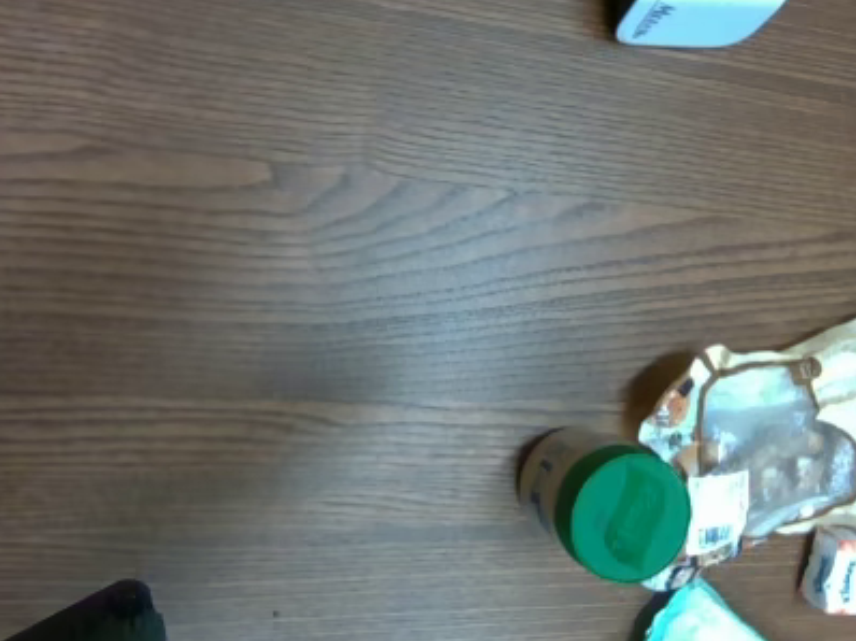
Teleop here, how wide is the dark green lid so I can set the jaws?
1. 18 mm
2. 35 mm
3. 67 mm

3

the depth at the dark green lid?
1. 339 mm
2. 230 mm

1

